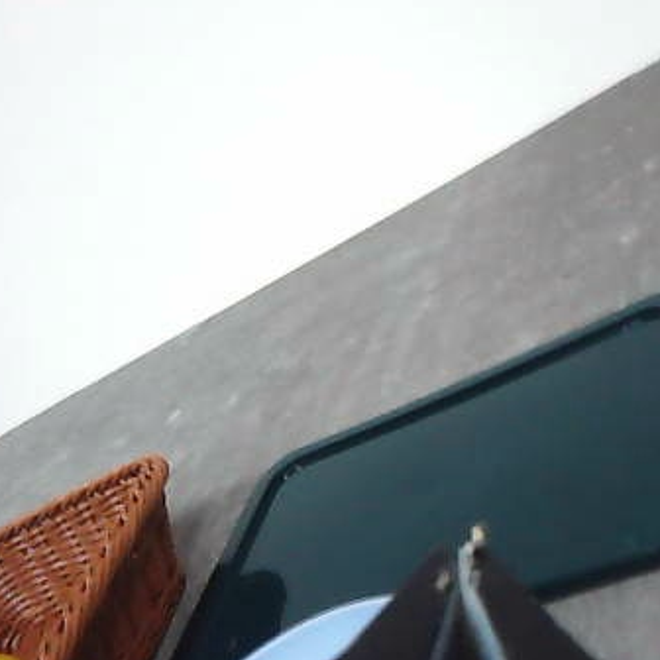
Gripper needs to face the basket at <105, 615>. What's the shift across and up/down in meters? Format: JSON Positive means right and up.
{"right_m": -0.160, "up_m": -0.164}
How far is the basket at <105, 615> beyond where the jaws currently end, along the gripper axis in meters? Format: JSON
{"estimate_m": 0.234}
